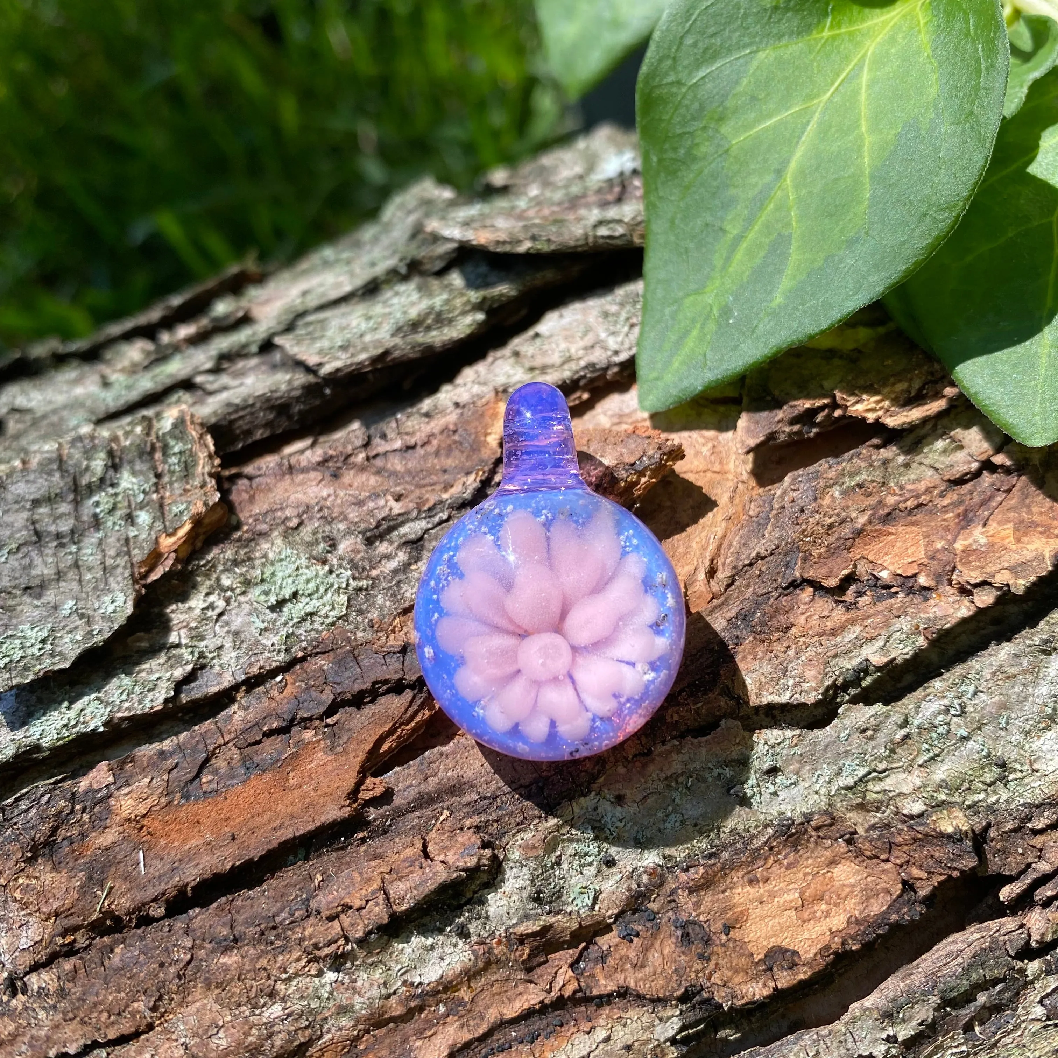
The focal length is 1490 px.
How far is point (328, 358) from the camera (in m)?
0.15
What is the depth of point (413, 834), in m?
0.13
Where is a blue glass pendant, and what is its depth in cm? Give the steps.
Position in the image: (548, 604)
Edge pixels: (532, 382), (558, 760)
Span in pixels = √((558 − 532)² + (760 − 382)²) = 379 px
Physical span ≈ 3.2 cm
Depth = focal length × physical span ÷ span in pixels = 1490 × 3.2 ÷ 379 = 12.6 cm
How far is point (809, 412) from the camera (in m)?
0.14
